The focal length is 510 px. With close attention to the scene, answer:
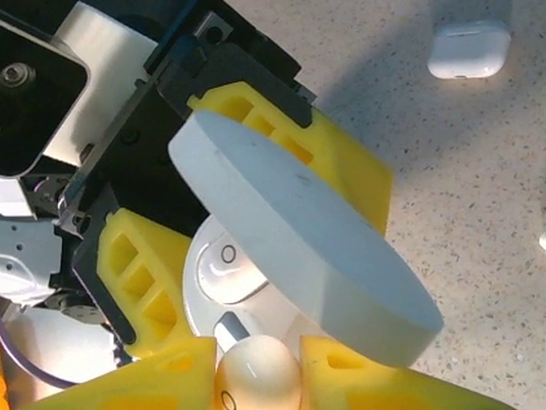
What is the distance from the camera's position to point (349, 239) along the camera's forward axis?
3.23 inches

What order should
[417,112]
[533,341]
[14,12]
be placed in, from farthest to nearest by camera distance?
[417,112] > [533,341] > [14,12]

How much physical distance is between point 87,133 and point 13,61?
0.053 meters

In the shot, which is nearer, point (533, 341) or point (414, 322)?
point (414, 322)

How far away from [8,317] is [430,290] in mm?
722

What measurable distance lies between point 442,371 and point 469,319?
1.59 inches

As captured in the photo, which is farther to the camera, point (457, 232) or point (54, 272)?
point (54, 272)

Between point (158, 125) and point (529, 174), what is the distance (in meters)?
0.285

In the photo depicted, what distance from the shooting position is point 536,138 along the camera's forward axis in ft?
1.149

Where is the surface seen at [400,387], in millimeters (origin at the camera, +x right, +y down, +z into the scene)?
(18, 26, 73)

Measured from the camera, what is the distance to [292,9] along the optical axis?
55.9 cm

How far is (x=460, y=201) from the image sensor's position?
0.374 meters

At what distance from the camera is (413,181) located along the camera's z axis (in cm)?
40.4

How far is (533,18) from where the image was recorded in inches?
14.68

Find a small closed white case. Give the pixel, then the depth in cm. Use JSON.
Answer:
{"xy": [469, 49], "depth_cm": 37.9}

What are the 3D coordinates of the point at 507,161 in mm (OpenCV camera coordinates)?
(165, -31, 359)

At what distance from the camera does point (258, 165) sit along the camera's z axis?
0.279 feet

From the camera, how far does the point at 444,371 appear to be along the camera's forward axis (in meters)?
0.351
